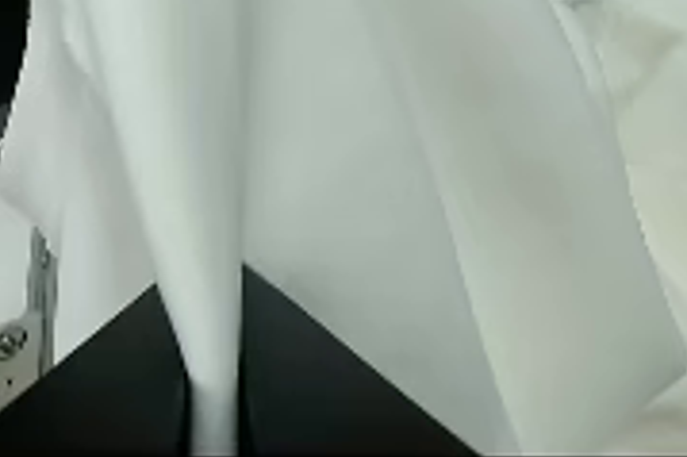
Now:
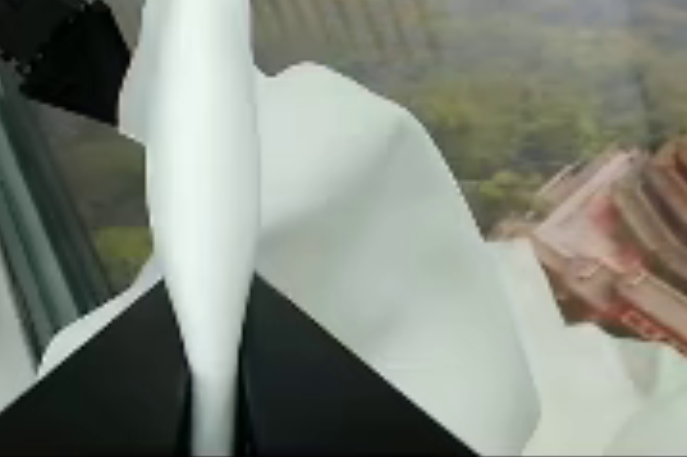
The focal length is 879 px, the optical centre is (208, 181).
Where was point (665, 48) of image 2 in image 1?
out of view
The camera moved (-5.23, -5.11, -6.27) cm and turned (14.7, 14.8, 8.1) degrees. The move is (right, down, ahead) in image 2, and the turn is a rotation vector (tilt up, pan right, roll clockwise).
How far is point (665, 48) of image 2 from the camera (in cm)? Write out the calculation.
Same point in image 1: out of view, so can't triangulate
Depth ≈ 62.1 cm
